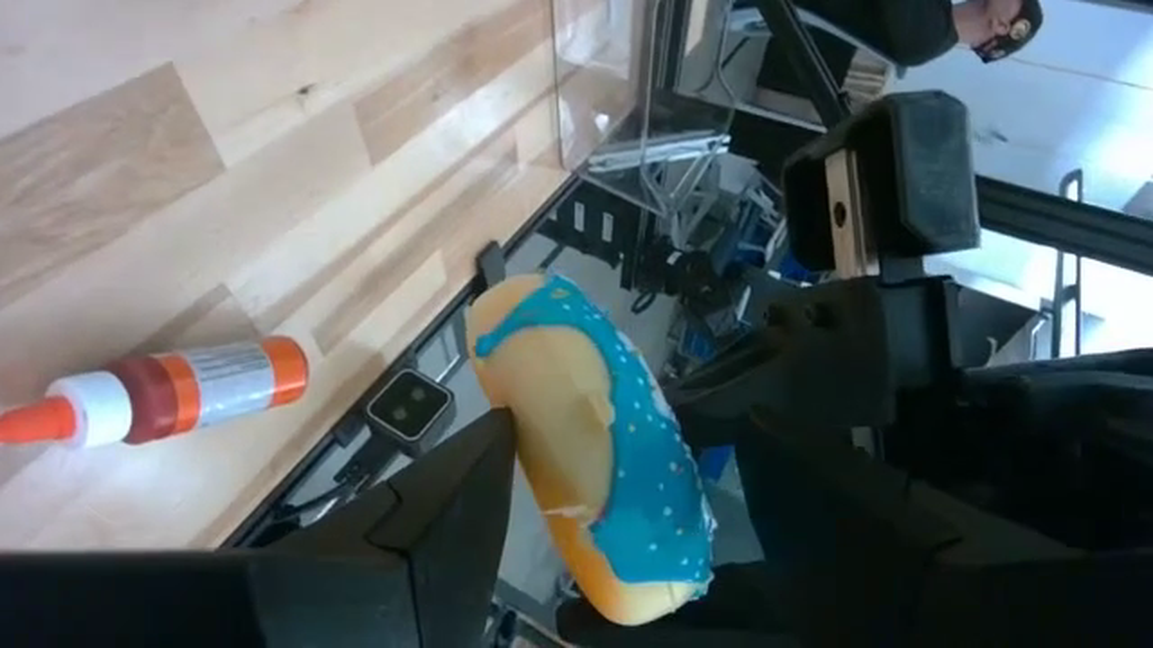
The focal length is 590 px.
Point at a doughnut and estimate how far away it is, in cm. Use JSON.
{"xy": [595, 468], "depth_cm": 10.5}
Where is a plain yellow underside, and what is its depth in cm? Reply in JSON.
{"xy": [561, 418], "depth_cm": 10.6}
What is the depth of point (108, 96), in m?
0.198
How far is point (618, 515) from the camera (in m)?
0.106
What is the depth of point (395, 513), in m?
0.065
